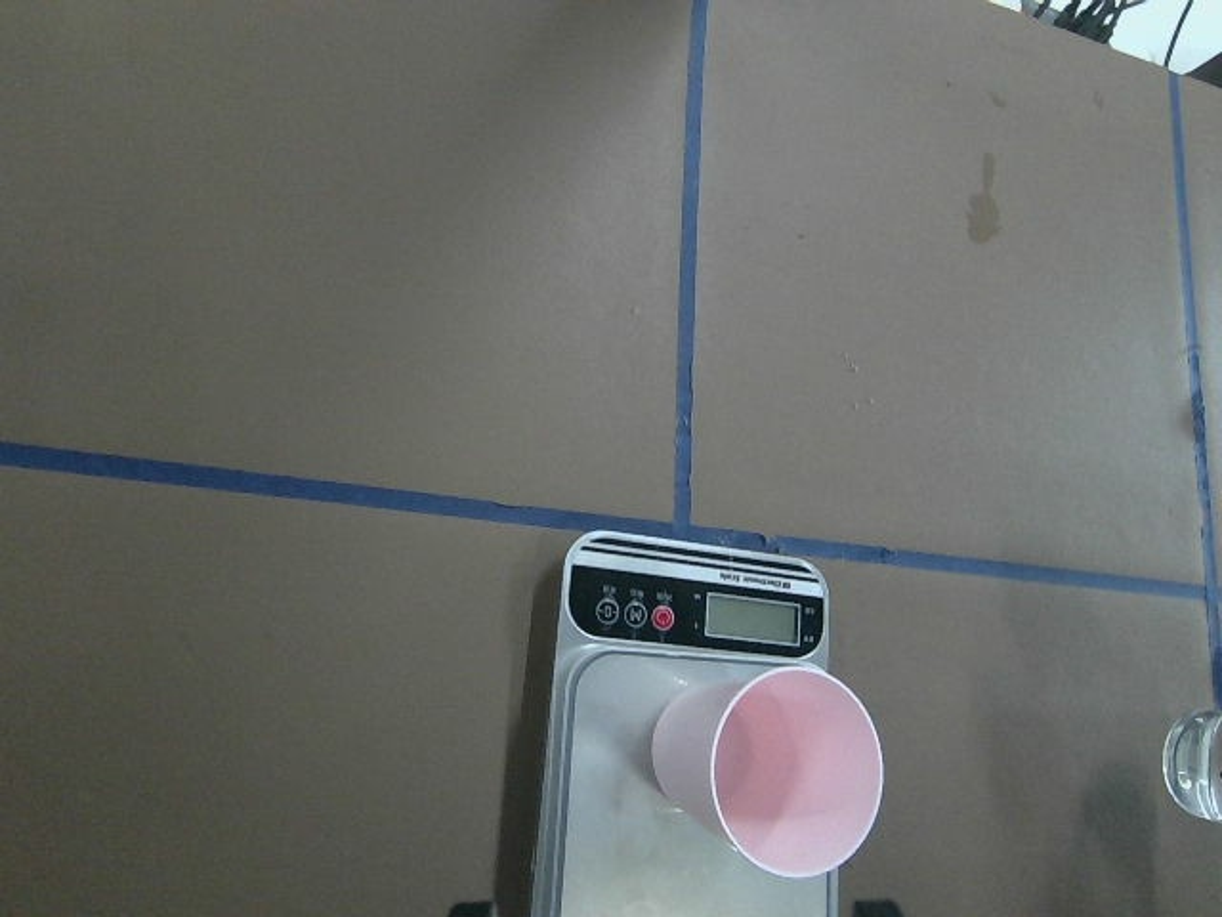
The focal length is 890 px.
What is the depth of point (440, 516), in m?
0.441
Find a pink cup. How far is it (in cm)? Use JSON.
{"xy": [772, 767], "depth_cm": 41.5}
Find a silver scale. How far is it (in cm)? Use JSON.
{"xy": [596, 736], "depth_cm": 41.6}
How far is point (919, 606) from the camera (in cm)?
53.0
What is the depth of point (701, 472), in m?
0.496
